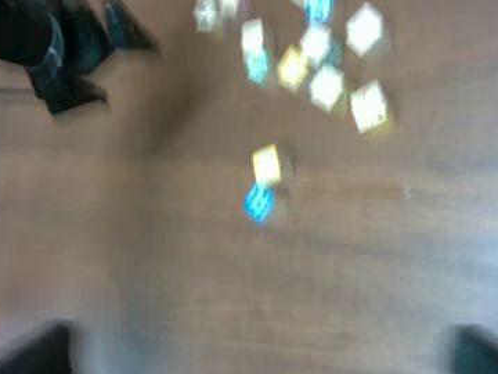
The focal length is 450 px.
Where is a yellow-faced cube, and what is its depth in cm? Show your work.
Position in the image: (292, 65)
Endpoints: (284, 85), (300, 55)
Size in pixels = √((300 - 284)² + (85 - 55)²) = 34 px
Actual size ≈ 3.7 cm
Depth = focal length × actual size / size in pixels = 450 × 3.7 / 34 = 49.0 cm
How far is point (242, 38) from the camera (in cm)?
58.6
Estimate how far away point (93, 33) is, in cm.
44.6
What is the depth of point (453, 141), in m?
0.41
